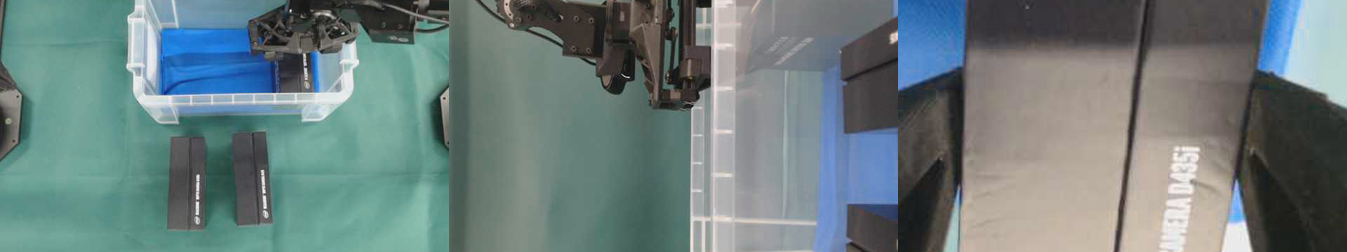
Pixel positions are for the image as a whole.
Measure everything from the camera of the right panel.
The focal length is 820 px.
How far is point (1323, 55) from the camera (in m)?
0.227
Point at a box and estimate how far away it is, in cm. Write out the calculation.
Position in the image: (1122, 63)
Endpoints: (966, 38), (1260, 46)
Apparent span = sqrt((1260 - 966)^2 + (46 - 38)^2) = 294 px
Actual span: about 4.8 cm
Distance = focal length * actual span / apparent span = 820 * 4.8 / 294 = 13.4 cm
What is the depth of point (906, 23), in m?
0.233
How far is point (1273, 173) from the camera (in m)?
0.135
